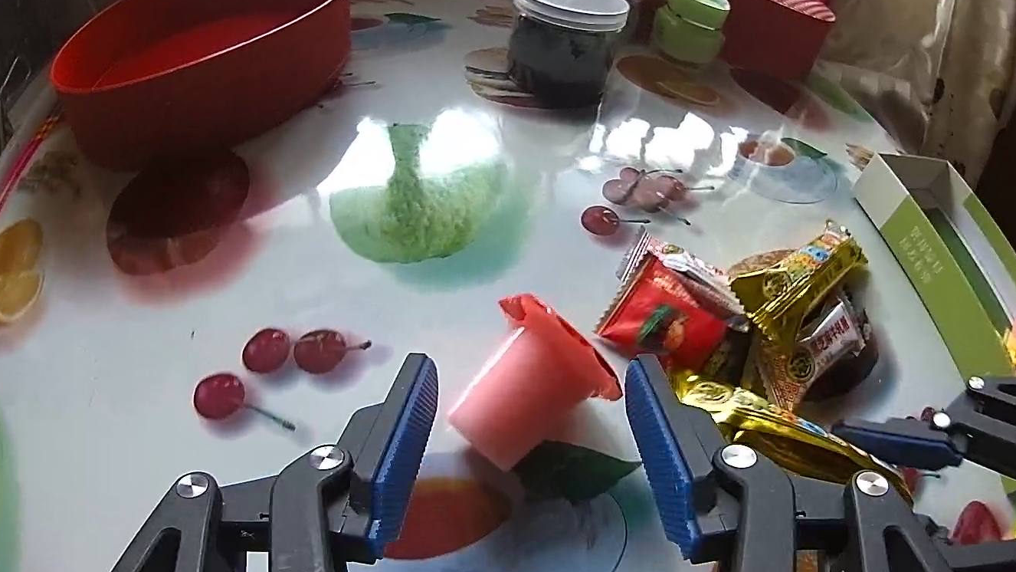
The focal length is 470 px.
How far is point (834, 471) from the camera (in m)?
0.121
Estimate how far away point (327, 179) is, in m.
0.205
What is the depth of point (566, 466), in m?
0.140
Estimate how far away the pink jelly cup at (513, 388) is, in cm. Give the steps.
Physical span ≈ 4.3 cm
Edge pixels: (461, 435), (578, 332)
Span in pixels = √((578 − 461)² + (435 − 332)²) = 156 px
Depth = focal length × physical span ÷ span in pixels = 470 × 4.3 ÷ 156 = 13.0 cm
